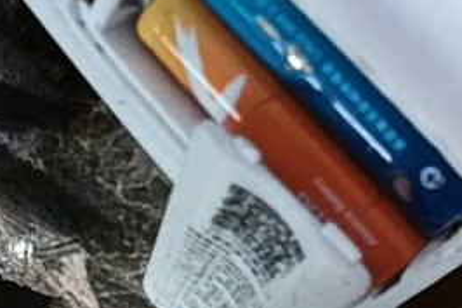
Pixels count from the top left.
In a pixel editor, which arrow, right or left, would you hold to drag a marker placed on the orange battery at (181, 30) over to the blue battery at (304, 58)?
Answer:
right
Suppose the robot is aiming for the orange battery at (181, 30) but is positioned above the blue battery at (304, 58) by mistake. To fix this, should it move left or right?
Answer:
left
